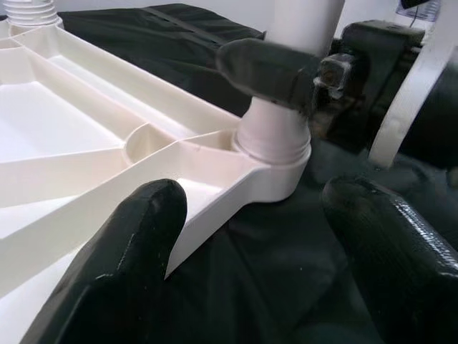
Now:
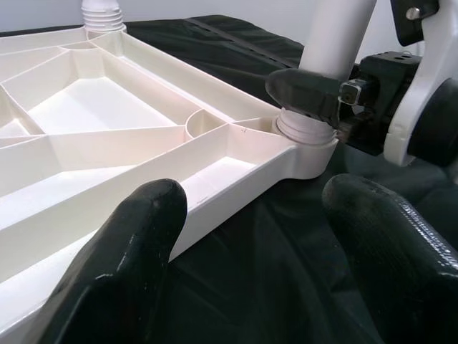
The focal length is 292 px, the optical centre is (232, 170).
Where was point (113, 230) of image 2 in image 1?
on the gripper
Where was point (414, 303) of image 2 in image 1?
on the gripper
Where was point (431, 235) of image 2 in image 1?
on the gripper
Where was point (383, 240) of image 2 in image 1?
on the gripper
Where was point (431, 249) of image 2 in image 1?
on the gripper
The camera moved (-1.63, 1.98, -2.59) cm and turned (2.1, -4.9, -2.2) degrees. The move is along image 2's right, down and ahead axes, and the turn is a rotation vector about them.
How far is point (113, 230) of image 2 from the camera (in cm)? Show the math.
In image 1: it moves with the camera, so can't triangulate
Depth by eye ≈ 6.5 cm
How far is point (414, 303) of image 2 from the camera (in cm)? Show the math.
In image 1: it moves with the camera, so can't triangulate
Depth by eye ≈ 6.0 cm
